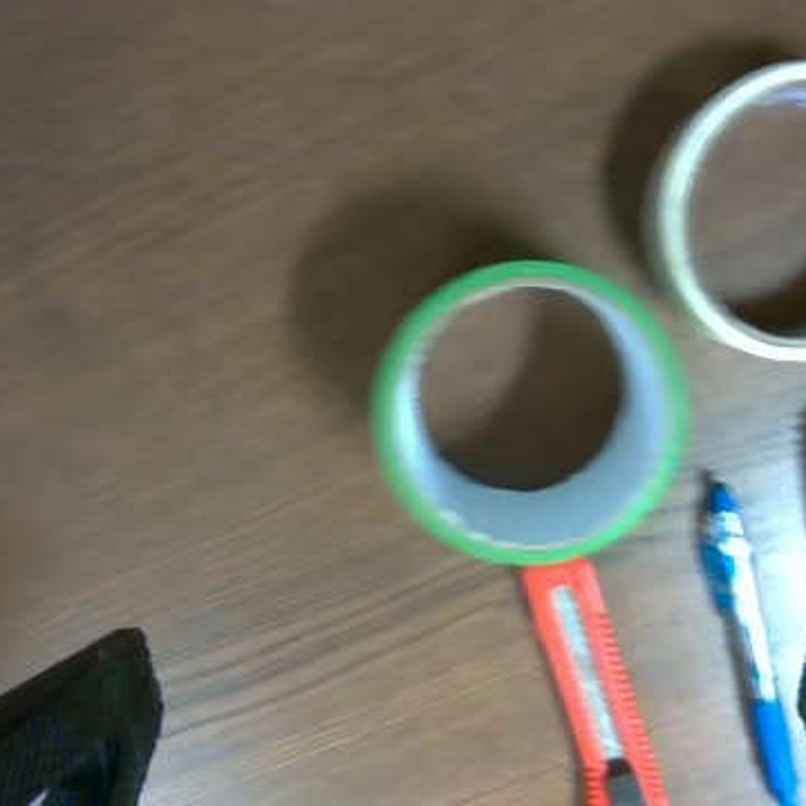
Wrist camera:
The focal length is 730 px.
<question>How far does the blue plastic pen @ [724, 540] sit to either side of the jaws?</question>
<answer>3.4 inches to the right</answer>
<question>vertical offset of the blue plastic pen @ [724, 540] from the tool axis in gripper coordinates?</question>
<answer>3.4 inches down</answer>
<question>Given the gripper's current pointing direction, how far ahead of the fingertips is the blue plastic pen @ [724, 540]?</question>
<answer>5.8 inches</answer>
